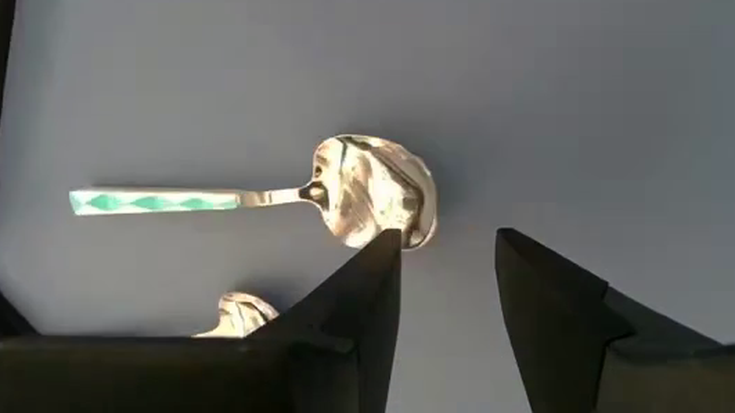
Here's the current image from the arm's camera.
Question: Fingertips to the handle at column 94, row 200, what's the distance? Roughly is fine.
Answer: 0.17 meters

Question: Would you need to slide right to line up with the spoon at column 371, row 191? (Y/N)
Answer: N

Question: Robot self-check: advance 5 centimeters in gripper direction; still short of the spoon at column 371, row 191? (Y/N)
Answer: N

